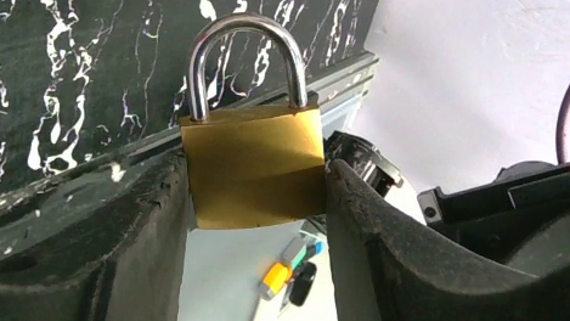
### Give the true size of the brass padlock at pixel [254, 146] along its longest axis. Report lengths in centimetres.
5.7

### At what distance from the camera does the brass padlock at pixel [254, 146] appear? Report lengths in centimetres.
13.5

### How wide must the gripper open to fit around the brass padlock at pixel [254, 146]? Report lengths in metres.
0.035

